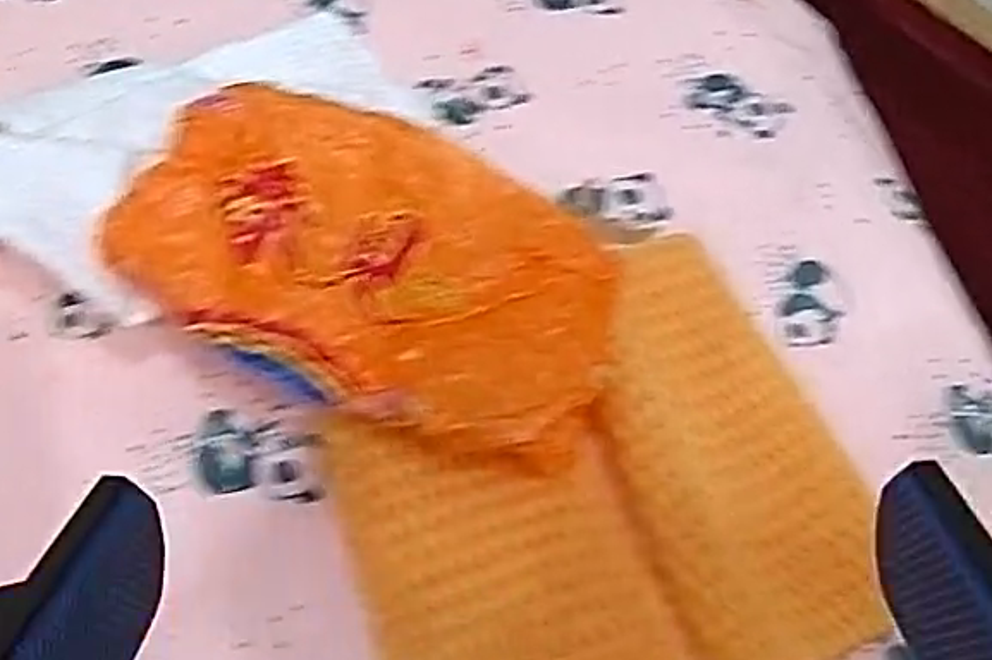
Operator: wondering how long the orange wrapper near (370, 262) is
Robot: 12.8 cm.
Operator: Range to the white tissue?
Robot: 27.2 cm.
